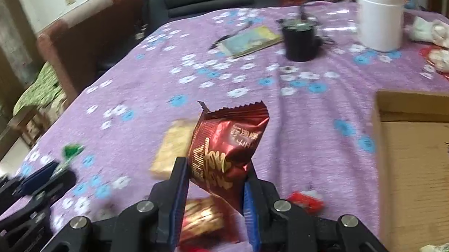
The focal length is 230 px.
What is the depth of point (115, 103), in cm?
36.8
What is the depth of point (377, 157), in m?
0.16
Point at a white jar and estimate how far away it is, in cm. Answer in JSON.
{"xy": [382, 20], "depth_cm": 26.2}
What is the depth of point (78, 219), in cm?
6.5
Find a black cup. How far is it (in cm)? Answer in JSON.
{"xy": [301, 42], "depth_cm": 31.3}
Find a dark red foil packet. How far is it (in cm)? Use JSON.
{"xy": [228, 148], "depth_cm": 10.1}
